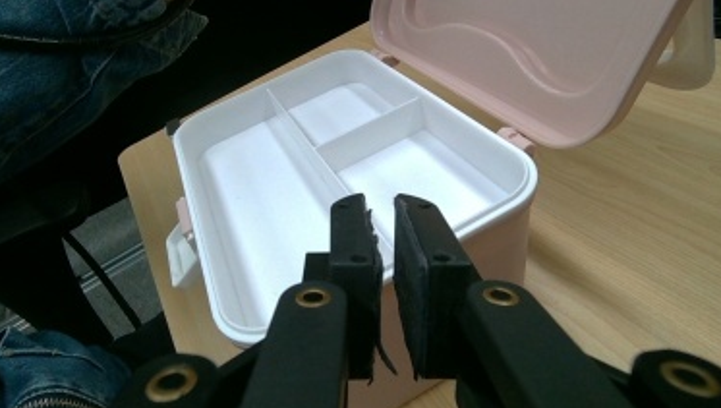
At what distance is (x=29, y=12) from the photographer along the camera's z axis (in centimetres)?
27.1

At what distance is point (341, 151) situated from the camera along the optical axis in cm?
29.2

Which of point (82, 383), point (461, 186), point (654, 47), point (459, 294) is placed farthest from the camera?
point (82, 383)

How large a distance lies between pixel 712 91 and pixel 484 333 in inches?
18.29

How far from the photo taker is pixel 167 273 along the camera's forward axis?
388 mm

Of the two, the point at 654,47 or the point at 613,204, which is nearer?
the point at 654,47

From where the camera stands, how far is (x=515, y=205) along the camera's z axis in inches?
7.80

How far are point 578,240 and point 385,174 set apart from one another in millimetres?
153

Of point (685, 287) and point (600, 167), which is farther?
point (600, 167)

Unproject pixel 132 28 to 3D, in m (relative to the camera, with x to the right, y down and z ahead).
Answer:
(-0.165, -0.127, 0.294)

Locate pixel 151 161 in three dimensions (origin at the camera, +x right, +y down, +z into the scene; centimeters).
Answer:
(-27.9, -5.7, 54.9)

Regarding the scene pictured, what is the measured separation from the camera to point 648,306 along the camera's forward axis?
267 millimetres

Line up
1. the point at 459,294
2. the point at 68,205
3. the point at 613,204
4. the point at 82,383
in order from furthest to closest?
the point at 68,205, the point at 613,204, the point at 82,383, the point at 459,294

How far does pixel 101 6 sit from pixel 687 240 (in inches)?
17.02

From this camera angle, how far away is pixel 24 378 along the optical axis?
10.74 inches

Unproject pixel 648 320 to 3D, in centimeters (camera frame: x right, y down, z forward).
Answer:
(17.5, 7.0, 26.1)

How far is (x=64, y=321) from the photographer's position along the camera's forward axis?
0.426 metres

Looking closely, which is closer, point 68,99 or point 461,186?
point 461,186

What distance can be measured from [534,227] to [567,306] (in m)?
0.072

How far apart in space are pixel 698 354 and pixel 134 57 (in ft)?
1.372

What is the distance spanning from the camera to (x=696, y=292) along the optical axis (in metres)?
0.267

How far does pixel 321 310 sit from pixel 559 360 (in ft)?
0.110

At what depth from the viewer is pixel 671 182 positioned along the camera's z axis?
33.0 cm
